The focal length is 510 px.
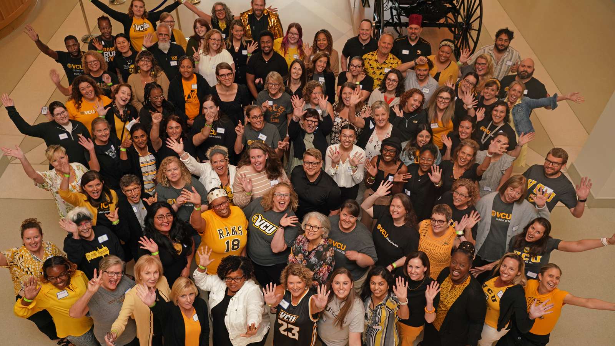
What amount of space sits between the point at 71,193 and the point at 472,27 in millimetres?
8357

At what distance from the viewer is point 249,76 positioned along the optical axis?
7.07 metres

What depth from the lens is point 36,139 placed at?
7617 mm

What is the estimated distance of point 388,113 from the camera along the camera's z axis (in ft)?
18.9

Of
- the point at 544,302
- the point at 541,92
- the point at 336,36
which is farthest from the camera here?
the point at 336,36

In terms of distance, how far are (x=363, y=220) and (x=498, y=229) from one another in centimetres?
133

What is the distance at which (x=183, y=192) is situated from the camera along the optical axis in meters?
4.83

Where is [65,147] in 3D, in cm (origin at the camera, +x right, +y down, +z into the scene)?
(-268, -28, 561)

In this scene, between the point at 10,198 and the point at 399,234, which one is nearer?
the point at 399,234

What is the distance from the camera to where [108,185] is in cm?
567

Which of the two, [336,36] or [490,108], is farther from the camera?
[336,36]

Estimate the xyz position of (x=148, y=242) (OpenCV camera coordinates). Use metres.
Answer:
(-1.41, 0.62, 4.50)

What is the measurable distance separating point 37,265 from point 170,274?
116cm

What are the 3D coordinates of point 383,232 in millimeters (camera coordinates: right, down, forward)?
(706, 555, 4723)

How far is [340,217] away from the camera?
4.57 m

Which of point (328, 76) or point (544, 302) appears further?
point (328, 76)

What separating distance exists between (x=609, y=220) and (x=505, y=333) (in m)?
3.19

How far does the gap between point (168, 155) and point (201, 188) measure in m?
0.75

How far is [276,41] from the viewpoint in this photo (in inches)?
290

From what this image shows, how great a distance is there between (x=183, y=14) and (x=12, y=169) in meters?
5.02

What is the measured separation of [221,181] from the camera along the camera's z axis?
532 centimetres

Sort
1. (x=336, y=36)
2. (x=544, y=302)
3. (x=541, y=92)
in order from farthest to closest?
(x=336, y=36), (x=541, y=92), (x=544, y=302)

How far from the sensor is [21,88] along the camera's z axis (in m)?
8.63
